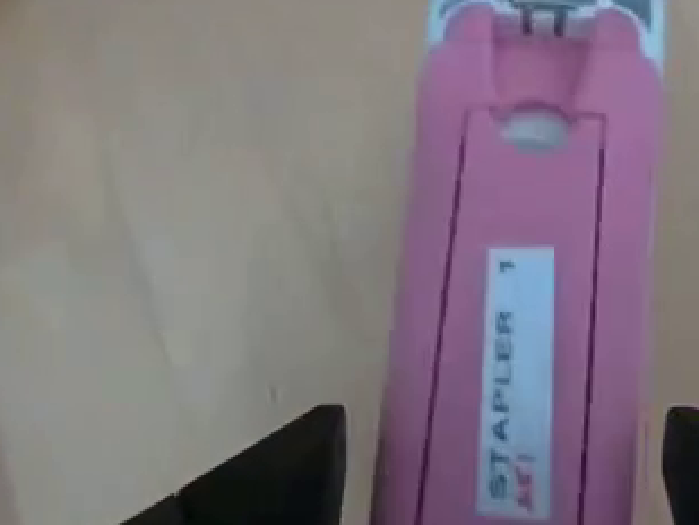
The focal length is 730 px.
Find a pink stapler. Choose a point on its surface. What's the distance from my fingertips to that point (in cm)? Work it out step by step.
Where the fingertips would meet: pixel (502, 438), depth ≈ 11.0 cm
Pink stapler: pixel (514, 374), depth ≈ 9.7 cm
Forward = object depth − fingertip depth = 9.7 − 11.0 = -1.3 cm
Right of the fingertips ≈ 0.1 cm
Down from the fingertips ≈ -1.1 cm
Total distance = √(forward² + right² + down²) = √((-1.3)² + 0.1² + (-1.1)²) = 1.7 cm
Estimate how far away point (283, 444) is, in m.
0.088
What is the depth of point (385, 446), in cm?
9.9
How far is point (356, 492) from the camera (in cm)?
16.3
